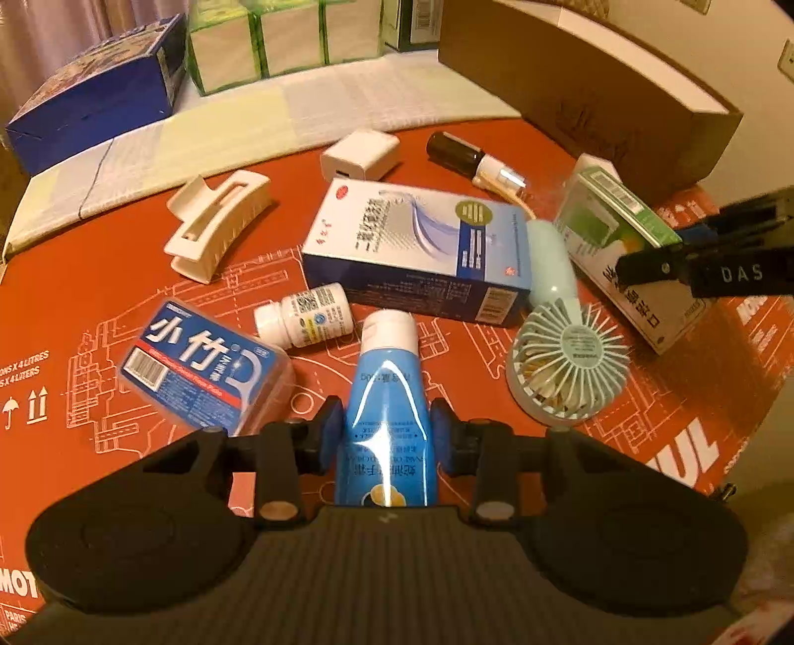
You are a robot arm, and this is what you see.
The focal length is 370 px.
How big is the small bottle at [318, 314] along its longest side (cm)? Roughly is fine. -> 5cm
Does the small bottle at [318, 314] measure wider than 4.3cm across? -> no
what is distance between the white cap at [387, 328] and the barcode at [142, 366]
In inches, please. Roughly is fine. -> 5in
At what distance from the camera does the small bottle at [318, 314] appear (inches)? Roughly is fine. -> 7in
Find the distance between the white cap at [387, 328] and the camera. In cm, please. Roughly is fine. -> 17cm
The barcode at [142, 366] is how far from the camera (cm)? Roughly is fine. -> 15cm
